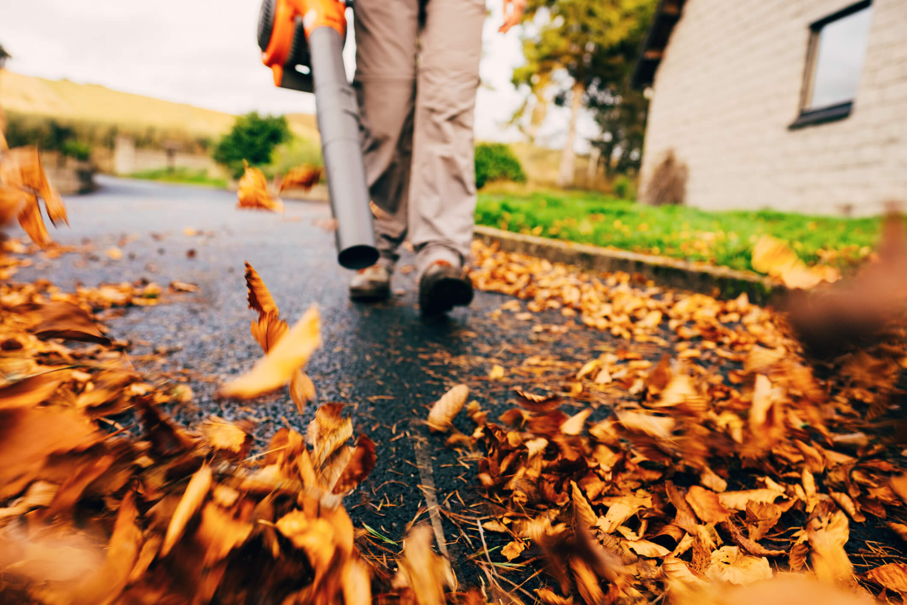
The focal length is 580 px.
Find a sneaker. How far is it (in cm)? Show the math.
Position in the image: (444, 289)
Edge pixels: (419, 302), (467, 276)
Span in pixels = sqrt((467 - 419)**2 + (302 - 276)**2) = 55 px
Physical span ~ 13.6 cm
Distance from the camera = focal length * physical span / span in pixels = 580 * 13.6 / 55 = 143.4 cm
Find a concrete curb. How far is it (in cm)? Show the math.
Position in the image: (639, 266)
Edge pixels: (475, 233), (780, 293)
Span in pixels = sqrt((780 - 475)**2 + (293 - 233)**2) = 311 px
Physical span ~ 116.5 cm
Distance from the camera = focal length * physical span / span in pixels = 580 * 116.5 / 311 = 217.3 cm
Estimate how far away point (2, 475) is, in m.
0.554
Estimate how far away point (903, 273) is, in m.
0.879
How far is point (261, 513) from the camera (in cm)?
59.5
